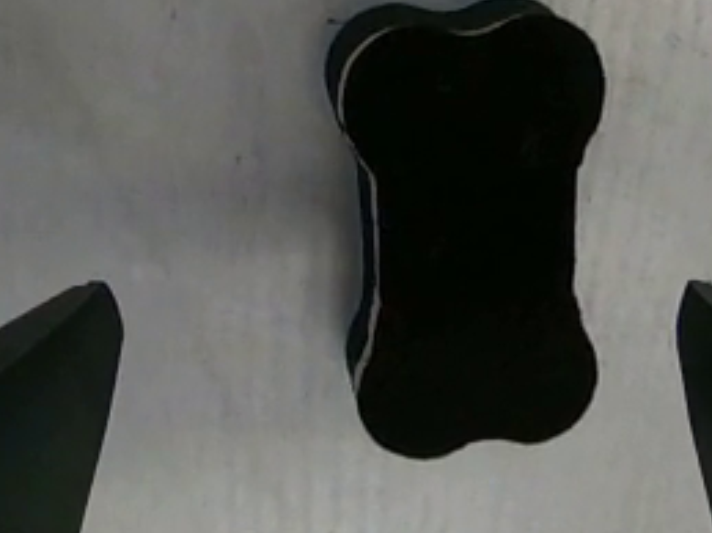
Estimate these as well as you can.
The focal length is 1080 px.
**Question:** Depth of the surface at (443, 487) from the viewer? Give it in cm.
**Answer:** 20

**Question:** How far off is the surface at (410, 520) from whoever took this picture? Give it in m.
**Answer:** 0.20

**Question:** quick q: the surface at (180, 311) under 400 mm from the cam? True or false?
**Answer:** true

